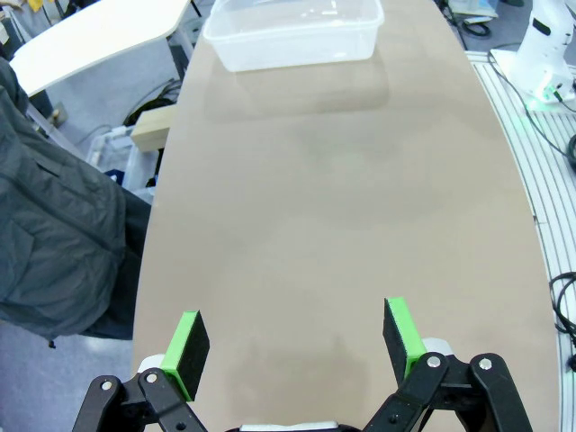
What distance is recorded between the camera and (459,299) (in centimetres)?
37.6

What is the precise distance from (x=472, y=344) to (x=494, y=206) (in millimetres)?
203

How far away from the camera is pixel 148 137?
60.42 inches

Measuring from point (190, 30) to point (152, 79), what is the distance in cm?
78.1

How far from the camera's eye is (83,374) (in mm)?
1278

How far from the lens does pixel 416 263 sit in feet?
1.327

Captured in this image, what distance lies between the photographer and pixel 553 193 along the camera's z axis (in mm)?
545

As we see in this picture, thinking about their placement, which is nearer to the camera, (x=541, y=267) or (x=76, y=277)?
(x=541, y=267)

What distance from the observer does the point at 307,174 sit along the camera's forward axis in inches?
18.96

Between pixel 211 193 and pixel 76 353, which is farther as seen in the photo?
pixel 76 353

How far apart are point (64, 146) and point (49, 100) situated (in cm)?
115.2

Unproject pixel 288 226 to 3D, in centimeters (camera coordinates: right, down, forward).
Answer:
(-0.2, 0.7, 45.2)

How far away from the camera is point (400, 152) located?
475 millimetres

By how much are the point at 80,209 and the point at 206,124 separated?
0.882 ft

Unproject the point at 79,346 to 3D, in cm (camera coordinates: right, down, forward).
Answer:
(-107.6, 63.9, 134.2)

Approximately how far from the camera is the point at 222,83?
595mm

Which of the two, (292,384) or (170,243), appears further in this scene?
(170,243)
